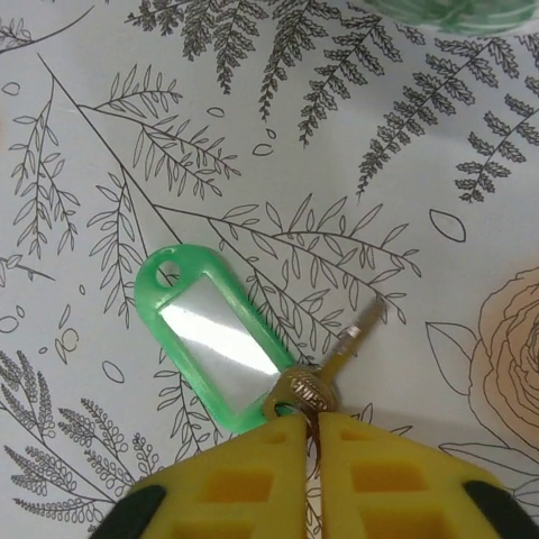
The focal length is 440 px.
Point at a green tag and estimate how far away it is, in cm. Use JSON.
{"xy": [226, 350], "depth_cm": 10.3}
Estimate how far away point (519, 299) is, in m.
0.086
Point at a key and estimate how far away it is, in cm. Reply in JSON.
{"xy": [305, 390], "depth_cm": 9.4}
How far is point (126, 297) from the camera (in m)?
0.114
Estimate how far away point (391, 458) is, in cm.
7.1
